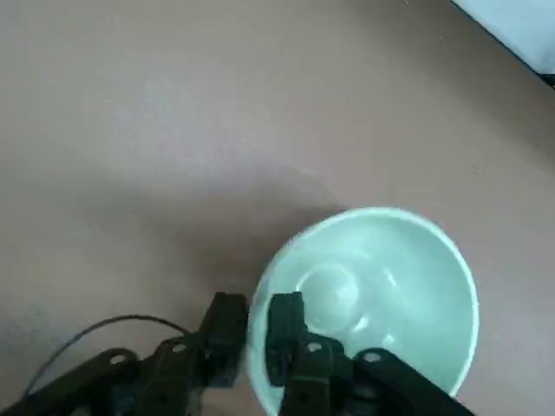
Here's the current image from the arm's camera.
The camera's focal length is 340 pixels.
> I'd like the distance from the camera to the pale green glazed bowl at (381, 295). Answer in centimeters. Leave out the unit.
19.3
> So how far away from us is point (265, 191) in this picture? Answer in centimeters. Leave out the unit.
20.8
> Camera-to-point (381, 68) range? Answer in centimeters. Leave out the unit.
21.5
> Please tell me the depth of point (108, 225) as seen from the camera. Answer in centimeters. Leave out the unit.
19.7
